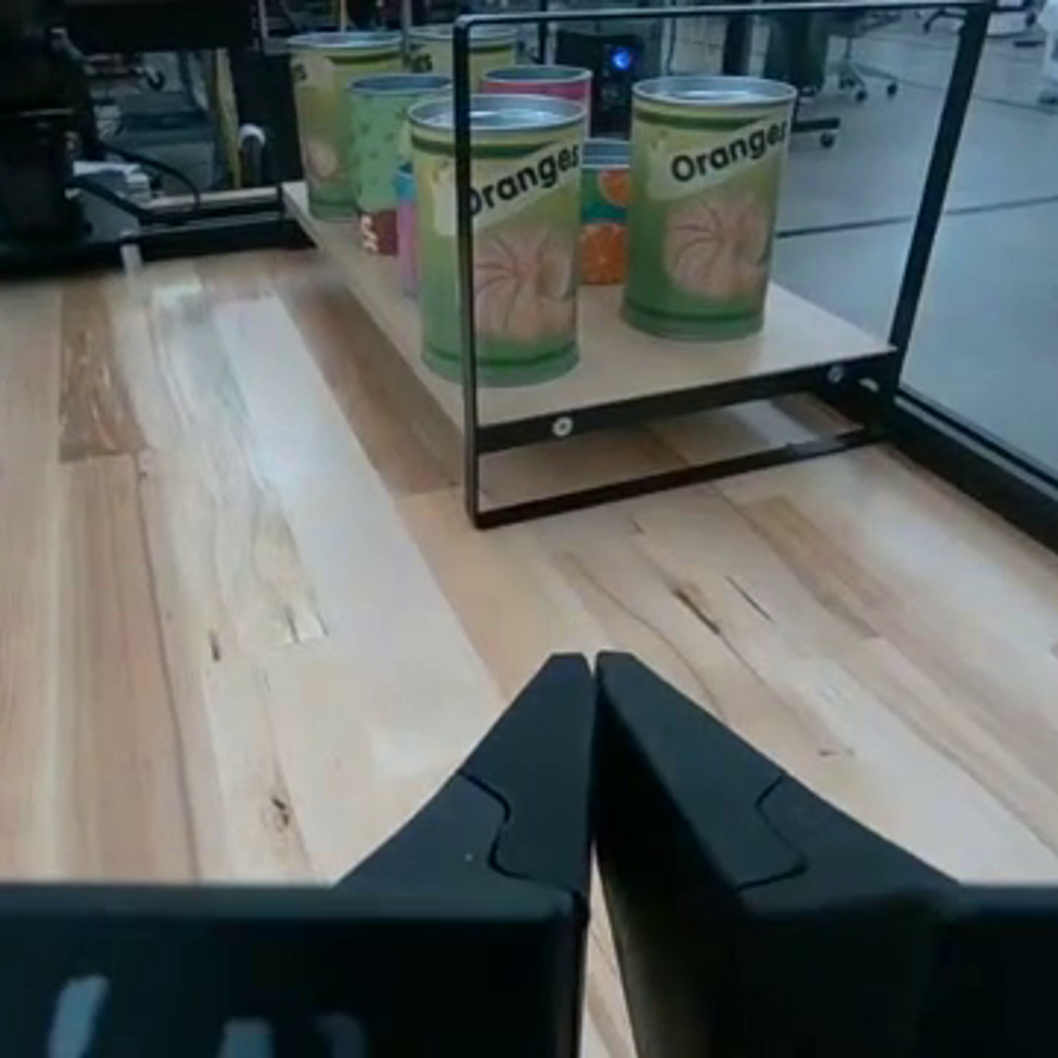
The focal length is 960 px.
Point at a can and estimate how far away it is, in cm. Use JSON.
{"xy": [706, 119], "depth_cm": 38.3}
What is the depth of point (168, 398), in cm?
48.9
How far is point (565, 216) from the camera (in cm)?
36.6
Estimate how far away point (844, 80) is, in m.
5.015
